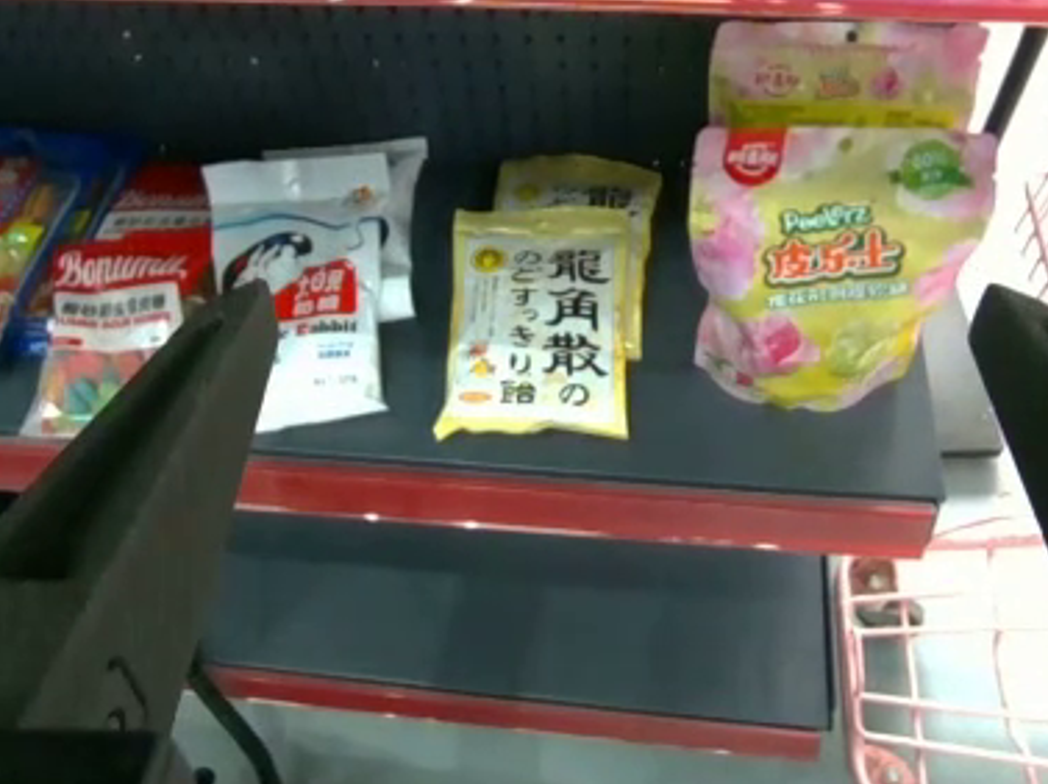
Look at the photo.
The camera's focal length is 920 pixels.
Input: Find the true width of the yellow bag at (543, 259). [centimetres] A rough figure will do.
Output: 12 cm
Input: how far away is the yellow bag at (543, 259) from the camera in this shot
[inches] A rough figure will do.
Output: 27 in
